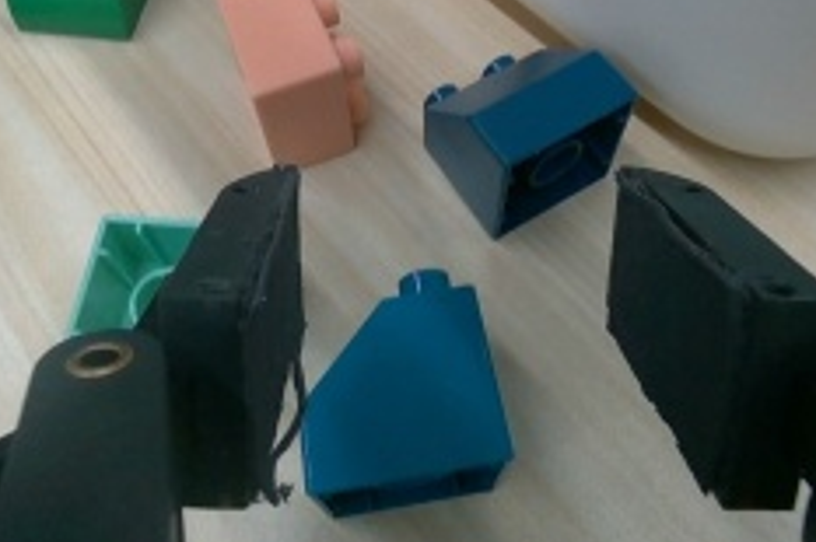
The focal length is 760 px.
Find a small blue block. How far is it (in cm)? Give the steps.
Position in the image: (404, 445)
Edge pixels: (309, 407), (492, 374)
Apparent size = sqrt((492 - 309)^2 + (407 - 374)^2) = 186 px
True size ≈ 2.9 cm
Distance from the camera = focal length * true size / apparent size = 760 * 2.9 / 186 = 11.8 cm
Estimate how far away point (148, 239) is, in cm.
14.8
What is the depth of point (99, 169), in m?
0.179
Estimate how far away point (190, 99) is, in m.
0.188
